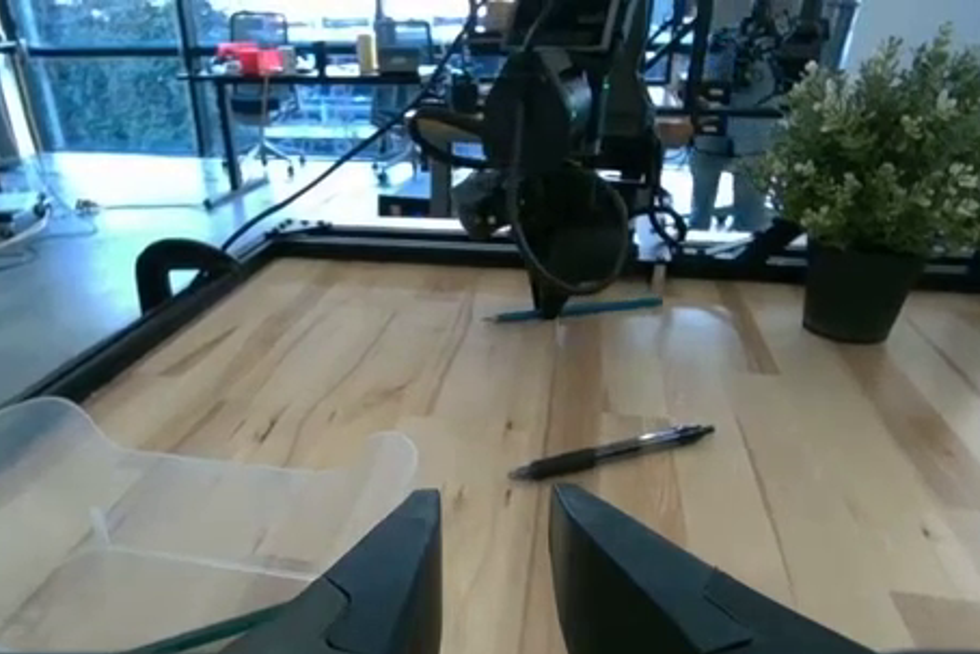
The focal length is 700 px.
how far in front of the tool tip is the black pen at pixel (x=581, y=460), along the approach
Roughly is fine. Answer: Approx. 28 centimeters.
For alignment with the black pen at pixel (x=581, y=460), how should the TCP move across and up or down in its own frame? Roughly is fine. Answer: Right by 8 centimeters, then down by 12 centimeters.
